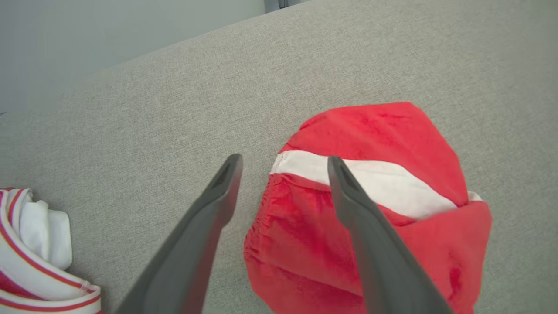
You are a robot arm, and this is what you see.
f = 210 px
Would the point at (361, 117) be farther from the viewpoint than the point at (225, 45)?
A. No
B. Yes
A
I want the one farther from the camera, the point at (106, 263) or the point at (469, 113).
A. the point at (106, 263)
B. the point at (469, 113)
B
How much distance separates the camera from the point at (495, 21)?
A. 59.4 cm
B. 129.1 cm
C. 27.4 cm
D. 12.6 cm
C
